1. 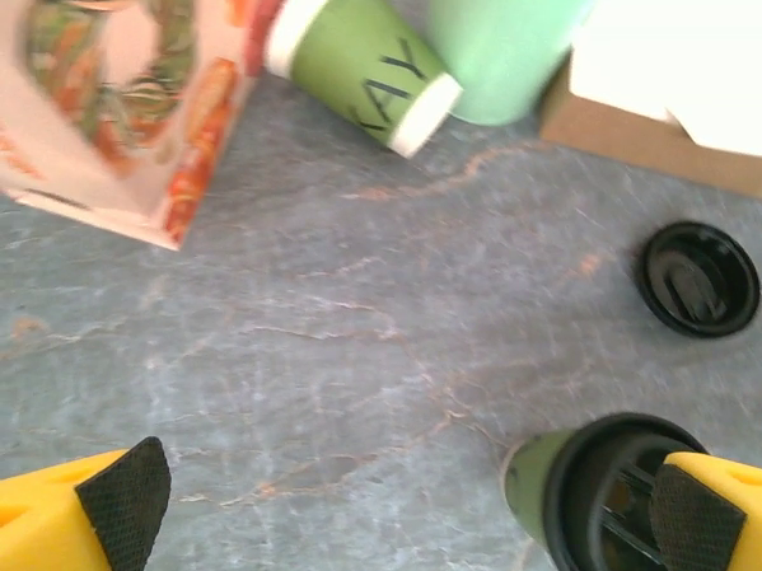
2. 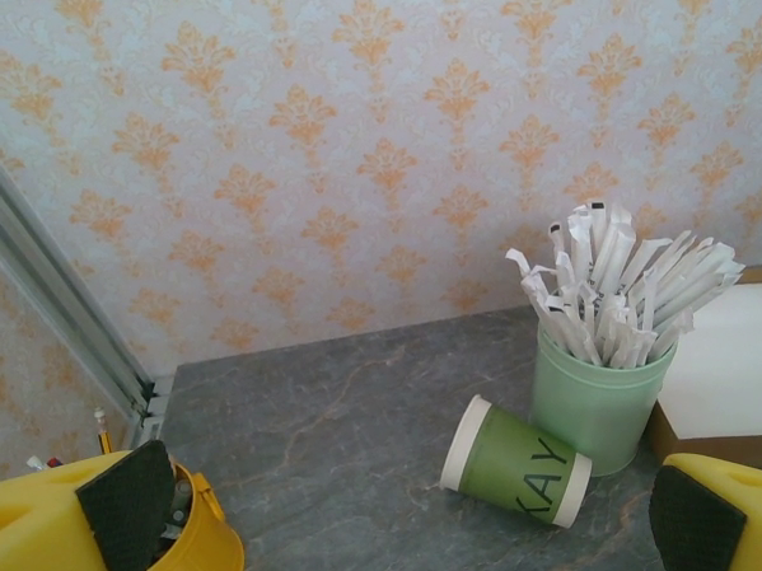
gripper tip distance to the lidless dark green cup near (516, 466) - 344 millimeters
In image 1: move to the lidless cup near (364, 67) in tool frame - left by 28 millimeters, up by 62 millimeters, forward by 268 millimeters
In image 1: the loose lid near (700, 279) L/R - right
